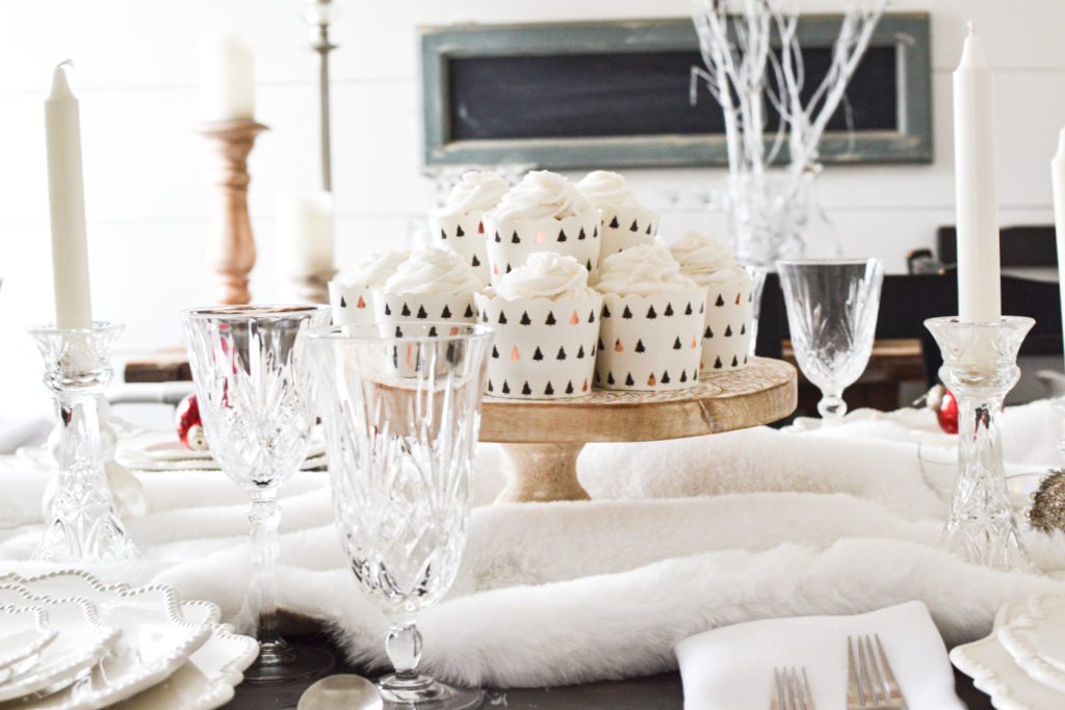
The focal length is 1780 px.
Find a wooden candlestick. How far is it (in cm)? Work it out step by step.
Location: (233, 208)
Opposite edges: (233, 121), (233, 304)
Size in the image = 304 − 121 = 183 px
Real size ≈ 26.1 cm
Depth = focal length × real size / size in the image = 1780 × 26.1 / 183 = 253.9 cm
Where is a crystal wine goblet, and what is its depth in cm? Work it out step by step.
Location: (259, 440)
Opposite edges: (247, 306), (281, 679)
Size in the image = √((281 − 247)² + (679 − 306)²) = 375 px
Real size ≈ 22.1 cm
Depth = focal length × real size / size in the image = 1780 × 22.1 / 375 = 104.9 cm
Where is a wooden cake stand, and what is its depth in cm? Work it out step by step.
Location: (625, 419)
Opposite edges: (483, 441), (794, 384)
Size in the image = √((794 − 483)² + (441 − 384)²) = 316 px
Real size ≈ 20.3 cm
Depth = focal length × real size / size in the image = 1780 × 20.3 / 316 = 114.3 cm
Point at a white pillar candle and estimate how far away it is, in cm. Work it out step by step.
Location: (976, 187)
Opposite edges: (971, 24), (980, 321)
Size in the image = √((980 − 971)² + (321 − 24)²) = 297 px
Real size ≈ 17.9 cm
Depth = focal length × real size / size in the image = 1780 × 17.9 / 297 = 107.3 cm
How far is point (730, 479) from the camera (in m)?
1.252
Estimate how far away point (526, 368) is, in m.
1.165
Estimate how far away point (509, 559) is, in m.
1.096
